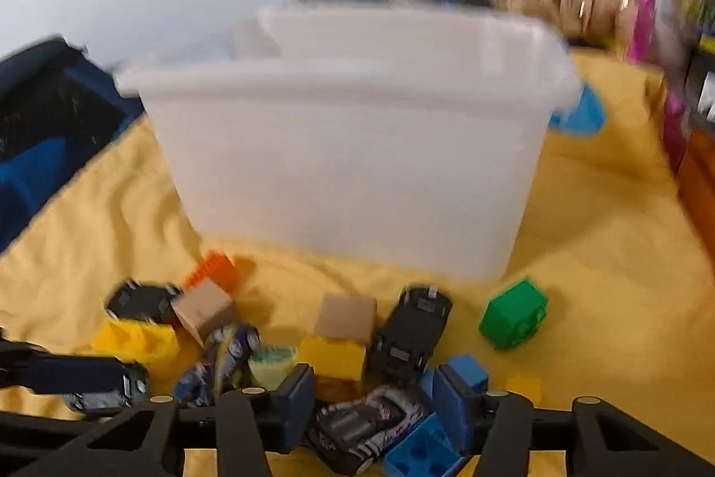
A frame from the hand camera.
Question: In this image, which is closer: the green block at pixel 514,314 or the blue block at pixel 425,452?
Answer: blue block

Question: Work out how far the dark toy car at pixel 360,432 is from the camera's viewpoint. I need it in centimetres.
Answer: 16.9

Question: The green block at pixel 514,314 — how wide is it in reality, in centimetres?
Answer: 4.3

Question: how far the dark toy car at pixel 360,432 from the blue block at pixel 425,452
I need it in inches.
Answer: 1.2

